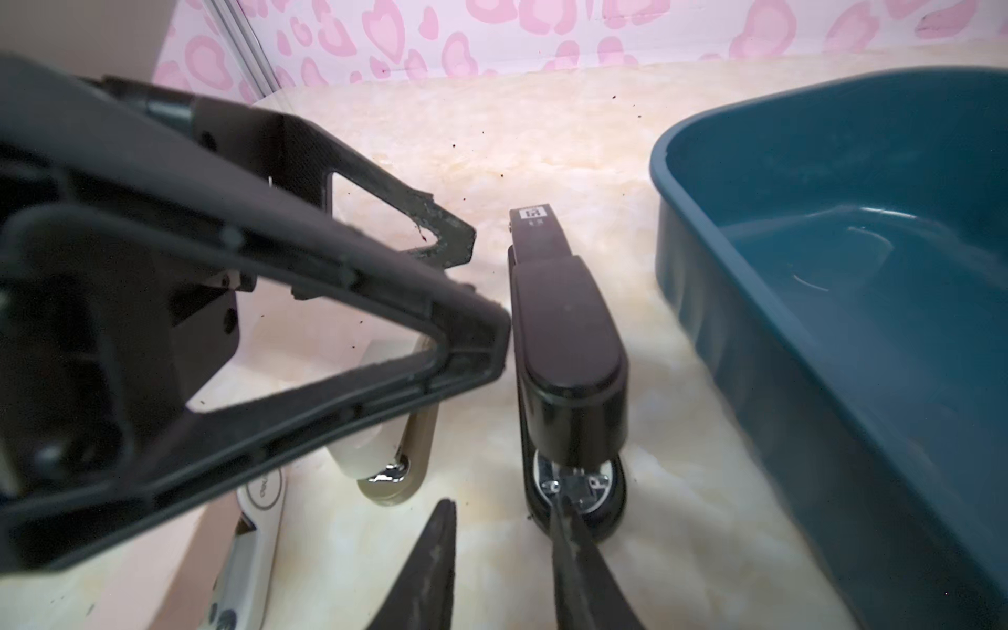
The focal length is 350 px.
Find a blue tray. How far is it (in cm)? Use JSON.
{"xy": [831, 268], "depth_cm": 17.3}
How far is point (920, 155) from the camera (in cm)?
16.1
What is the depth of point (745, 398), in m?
0.120
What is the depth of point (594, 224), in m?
0.231
